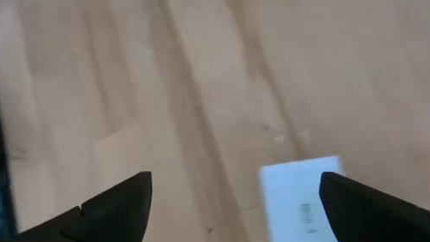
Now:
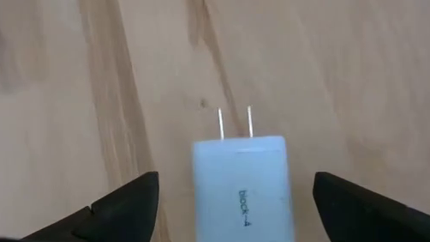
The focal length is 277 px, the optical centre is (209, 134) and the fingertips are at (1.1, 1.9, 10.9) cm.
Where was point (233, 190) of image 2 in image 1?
[296, 204]
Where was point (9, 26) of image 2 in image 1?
[107, 80]
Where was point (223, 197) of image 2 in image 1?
[288, 210]
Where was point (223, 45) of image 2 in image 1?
[277, 73]
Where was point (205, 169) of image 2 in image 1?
[271, 187]
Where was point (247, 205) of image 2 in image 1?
[311, 216]
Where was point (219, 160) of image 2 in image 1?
[283, 180]
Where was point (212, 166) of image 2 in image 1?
[278, 186]
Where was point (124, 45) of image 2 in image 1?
[195, 86]
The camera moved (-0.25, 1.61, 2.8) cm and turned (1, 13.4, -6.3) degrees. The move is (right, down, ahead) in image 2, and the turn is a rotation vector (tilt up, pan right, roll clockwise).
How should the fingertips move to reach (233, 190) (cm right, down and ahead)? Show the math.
In image 1: (296, 204)
Lens distortion: small
Without the rotation = (296, 204) rotated by (-1, -13.4, 6.3) degrees = (221, 212)
Parallax in y = 212 - 190 = 22 px
Pixels from centre = 212 - 134 = 78 px
Depth = (focal length * move down - pixels from centre * move ahead) / parallax = (277 * 1.61 - 78 * 2.8) / 22 = (445.97 - 218.4) / 22 = 227.57 / 22 = 10.3 cm
Right of the camera = (x - centre x) * depth / focal length = (233 - 209) * 10.3 / 277 = 0.9 cm
Down from the camera = (y - centre y) * depth / focal length = (190 - 134) * 10.3 / 277 = 2.1 cm
Offset = (right, down, depth) - fingertips = (0.9, 2.1, 10.3) - (1.1, 1.9, 10.9) = (-0.2, 0.2, -0.6) cm
Between the fingers? yes
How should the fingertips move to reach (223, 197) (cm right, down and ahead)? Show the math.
In image 1: (288, 210)
Lens distortion: small
Without the rotation = (288, 210) rotated by (-1, -13.4, 6.3) degrees = (213, 217)
Parallax in y = 217 - 197 = 20 px
Pixels from centre = 217 - 134 = 83 px
Depth = (focal length * move down - pixels from centre * move ahead) / parallax = (277 * 1.61 - 83 * 2.8) / 20 = (445.97 - 232.4) / 20 = 213.57 / 20 = 10.7 cm
Right of the camera = (x - centre x) * depth / focal length = (223 - 209) * 10.7 / 277 = 0.5 cm
Down from the camera = (y - centre y) * depth / focal length = (197 - 134) * 10.7 / 277 = 2.4 cm
Offset = (right, down, depth) - fingertips = (0.5, 2.4, 10.7) - (1.1, 1.9, 10.9) = (-0.6, 0.5, -0.2) cm
Between the fingers? yes
